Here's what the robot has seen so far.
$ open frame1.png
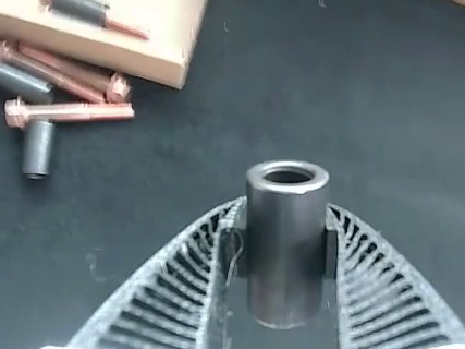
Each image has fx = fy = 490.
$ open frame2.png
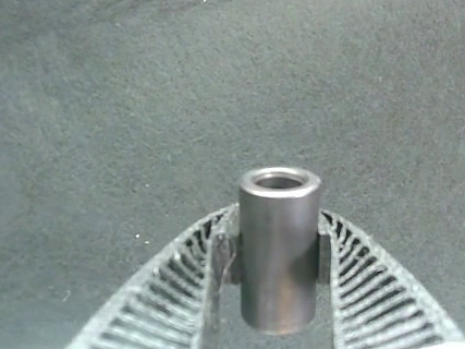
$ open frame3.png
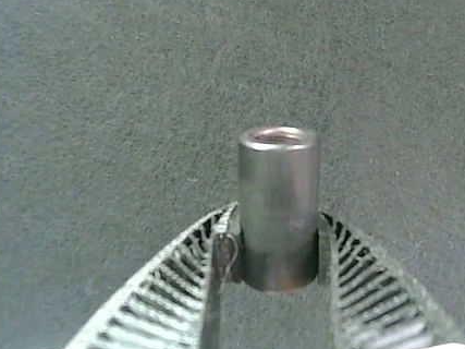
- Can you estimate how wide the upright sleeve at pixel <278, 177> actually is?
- 0.8 inches.
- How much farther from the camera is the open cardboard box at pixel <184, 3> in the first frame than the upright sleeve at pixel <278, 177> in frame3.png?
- 10.6 inches.
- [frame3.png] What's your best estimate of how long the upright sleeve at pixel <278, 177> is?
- 1.6 inches.
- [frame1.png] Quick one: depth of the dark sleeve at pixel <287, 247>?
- 4.6 inches.
